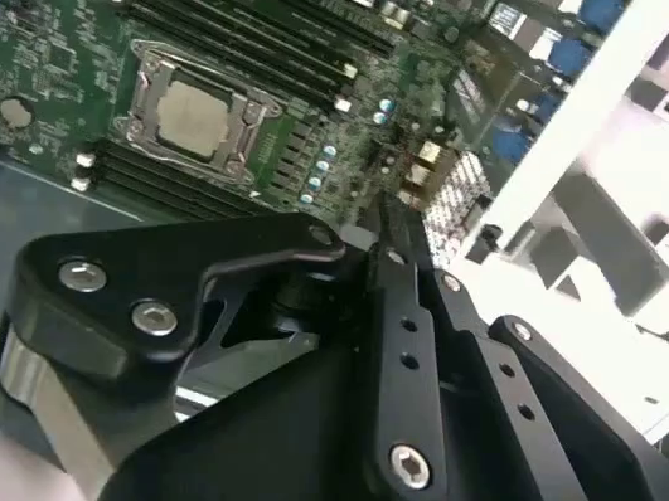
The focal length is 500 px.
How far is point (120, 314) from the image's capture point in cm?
7.4

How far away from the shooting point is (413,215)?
16.2cm

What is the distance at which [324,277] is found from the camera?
0.112 m

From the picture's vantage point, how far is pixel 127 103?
1.130 ft

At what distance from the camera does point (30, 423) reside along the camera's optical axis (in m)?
0.083

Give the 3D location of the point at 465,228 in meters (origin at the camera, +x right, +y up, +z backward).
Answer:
(0.058, 0.010, -0.220)

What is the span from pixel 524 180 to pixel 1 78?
34.5 cm

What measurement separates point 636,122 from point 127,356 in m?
0.369

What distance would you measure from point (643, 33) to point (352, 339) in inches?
5.76

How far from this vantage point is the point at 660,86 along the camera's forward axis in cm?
31.4

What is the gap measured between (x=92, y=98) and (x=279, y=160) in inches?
5.20

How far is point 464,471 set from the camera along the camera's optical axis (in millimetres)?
76

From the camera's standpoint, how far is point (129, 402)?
74 mm

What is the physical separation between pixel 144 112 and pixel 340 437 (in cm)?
32.1

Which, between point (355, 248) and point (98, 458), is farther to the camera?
point (355, 248)

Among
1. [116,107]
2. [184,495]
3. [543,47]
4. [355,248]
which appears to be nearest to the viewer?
[184,495]

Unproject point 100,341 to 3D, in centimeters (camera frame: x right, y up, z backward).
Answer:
(-3.2, -1.3, -7.0)

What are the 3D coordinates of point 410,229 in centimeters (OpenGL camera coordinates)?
(2.3, 0.6, -15.1)

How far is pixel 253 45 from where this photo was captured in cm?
31.7

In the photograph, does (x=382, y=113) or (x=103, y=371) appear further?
(x=382, y=113)

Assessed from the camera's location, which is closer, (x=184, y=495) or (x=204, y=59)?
(x=184, y=495)

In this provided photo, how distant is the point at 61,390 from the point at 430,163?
0.958 ft

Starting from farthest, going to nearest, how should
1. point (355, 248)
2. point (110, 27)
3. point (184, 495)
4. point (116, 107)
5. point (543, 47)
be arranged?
point (116, 107), point (110, 27), point (543, 47), point (355, 248), point (184, 495)
